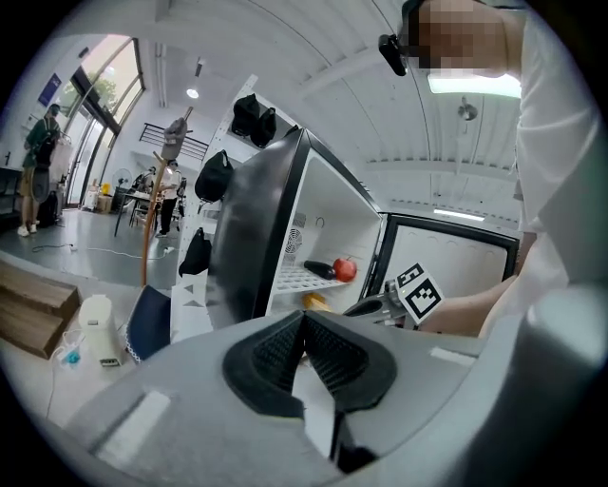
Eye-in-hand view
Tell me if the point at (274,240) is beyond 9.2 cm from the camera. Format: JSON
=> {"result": true}
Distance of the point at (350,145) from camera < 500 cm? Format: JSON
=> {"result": true}
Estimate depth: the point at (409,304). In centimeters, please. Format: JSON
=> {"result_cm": 18.5}
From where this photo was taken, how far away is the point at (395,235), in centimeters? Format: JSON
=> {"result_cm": 40.8}
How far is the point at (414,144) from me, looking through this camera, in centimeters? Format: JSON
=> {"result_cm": 167.5}
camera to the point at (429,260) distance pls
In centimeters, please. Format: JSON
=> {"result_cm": 32.9}
